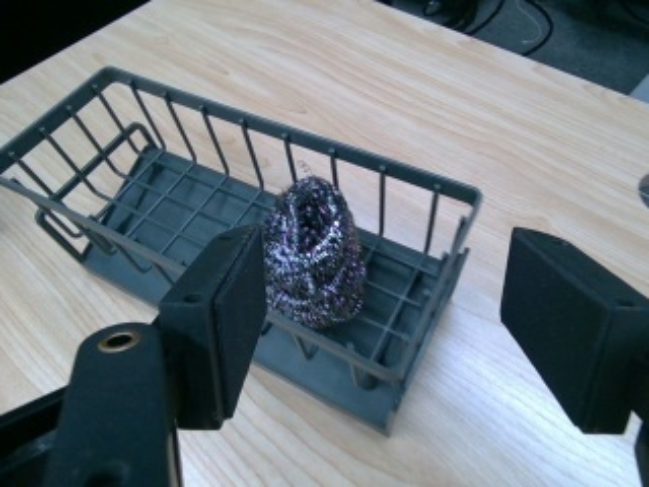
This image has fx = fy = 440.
Seen from the camera, the basket at [226, 112] lies at a depth of 235 millimetres.
Seen from the camera, the scouring ball at [313, 252] lies at a depth of 183 millimetres.
Seen from the camera, pixel [193, 226] lies at a depth of 286 millimetres.
Seen from the camera, pixel [471, 25] lies at a depth of 1531 millimetres.
Seen from the camera, pixel [293, 425] lies at a depth of 241 millimetres.
